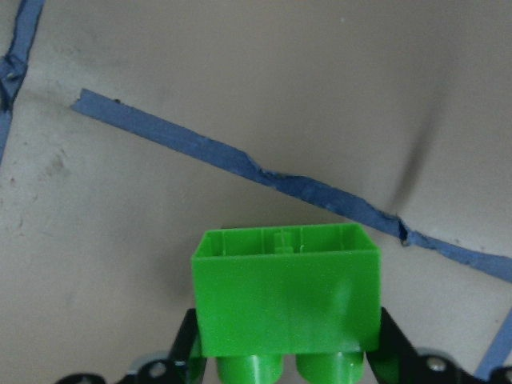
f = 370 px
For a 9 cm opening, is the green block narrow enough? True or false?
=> True
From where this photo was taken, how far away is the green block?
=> Depth: 12.6 cm.
